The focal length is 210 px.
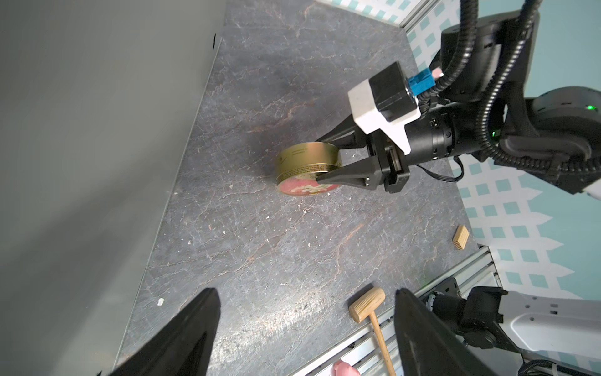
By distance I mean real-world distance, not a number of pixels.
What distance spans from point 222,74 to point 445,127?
0.36 metres

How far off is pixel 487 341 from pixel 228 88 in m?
0.60

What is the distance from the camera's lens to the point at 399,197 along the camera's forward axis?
512mm

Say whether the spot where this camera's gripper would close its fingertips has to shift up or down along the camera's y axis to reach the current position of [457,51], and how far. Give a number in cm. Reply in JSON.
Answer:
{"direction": "up", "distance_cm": 13.7}

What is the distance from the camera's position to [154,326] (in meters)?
0.26

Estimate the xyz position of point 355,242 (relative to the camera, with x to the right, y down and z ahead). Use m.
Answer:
(0.102, 0.115, 0.423)

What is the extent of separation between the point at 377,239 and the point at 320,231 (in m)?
0.14

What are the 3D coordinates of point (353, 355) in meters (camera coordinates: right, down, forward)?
(0.085, 0.284, 0.366)

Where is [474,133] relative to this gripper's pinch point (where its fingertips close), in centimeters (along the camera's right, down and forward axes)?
(18.1, -9.8, 12.8)

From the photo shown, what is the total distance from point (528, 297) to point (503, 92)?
344mm

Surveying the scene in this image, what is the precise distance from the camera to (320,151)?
10.53 inches

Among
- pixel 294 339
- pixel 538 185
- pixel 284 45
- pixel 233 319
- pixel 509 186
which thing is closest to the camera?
pixel 233 319

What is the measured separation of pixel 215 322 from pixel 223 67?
402 millimetres

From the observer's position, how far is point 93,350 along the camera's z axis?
164 mm

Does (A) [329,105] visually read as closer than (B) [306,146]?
No

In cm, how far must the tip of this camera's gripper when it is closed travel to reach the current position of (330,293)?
31.4

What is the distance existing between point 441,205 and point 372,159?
0.47 meters

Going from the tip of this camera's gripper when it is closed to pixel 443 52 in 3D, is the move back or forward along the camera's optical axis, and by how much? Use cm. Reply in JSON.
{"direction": "forward", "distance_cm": 9.3}

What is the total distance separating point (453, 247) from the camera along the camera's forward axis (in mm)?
561

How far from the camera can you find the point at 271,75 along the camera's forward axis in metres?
0.43

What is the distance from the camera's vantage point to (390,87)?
16.1 centimetres

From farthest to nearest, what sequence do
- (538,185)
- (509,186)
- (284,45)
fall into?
(509,186) → (538,185) → (284,45)

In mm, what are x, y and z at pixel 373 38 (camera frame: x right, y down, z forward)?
(205, -395, 624)

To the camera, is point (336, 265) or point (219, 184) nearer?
point (219, 184)

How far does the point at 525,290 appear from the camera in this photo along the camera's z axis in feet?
1.89

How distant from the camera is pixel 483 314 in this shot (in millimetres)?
365

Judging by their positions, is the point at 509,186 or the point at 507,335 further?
the point at 509,186
